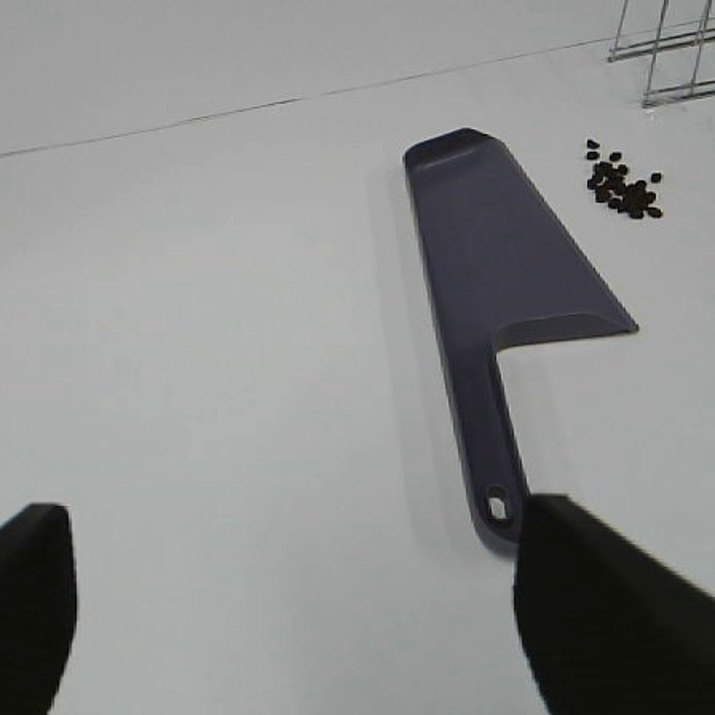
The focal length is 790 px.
Query: distance from camera to the dustpan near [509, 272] (cm)? No need to be exact. Number only.
Result: 50
Query: do i go right to grab the dustpan?
Result: yes
